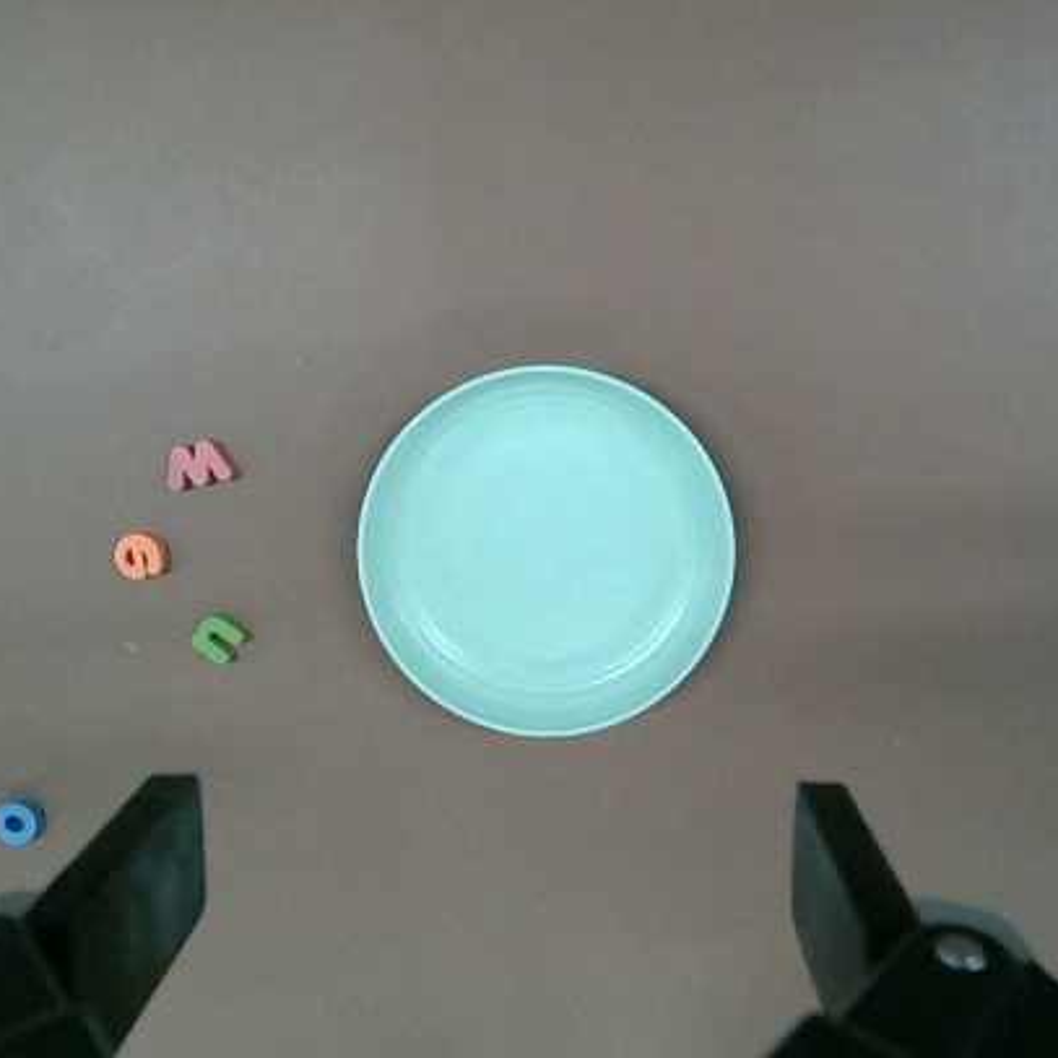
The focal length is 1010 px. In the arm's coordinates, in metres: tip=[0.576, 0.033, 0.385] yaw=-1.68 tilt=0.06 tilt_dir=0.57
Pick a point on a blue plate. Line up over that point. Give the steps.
Blue plate: pixel (547, 523)
Going straight down, the gripper lands at: (572, 497)
Error right in the picture ≈ -0.015 m
Error up in the picture ≈ -0.014 m
Picture right, in the arm's axes = (cos(yaw), sin(yaw)) = (cos(-1.68), sin(-1.68)) = (-0.109, -0.994)
Picture up, in the arm's axes = (-sin(yaw), cos(yaw)) = (0.994, -0.109)
Move = error right × picture right + error up × picture up = -0.015 × (-0.109, -0.994) + (-0.014) × (0.994, -0.109) = (-0.012, 0.016) m
Goal = tip + move = (0.576, 0.033) + (-0.012, 0.016) = (0.564, 0.049) m
Length of the move = √((-0.012)² + 0.016²) = 0.02000 m
Lined up to begin with (within 0.02 m)? 0.02000 ≥ 0.02, so no
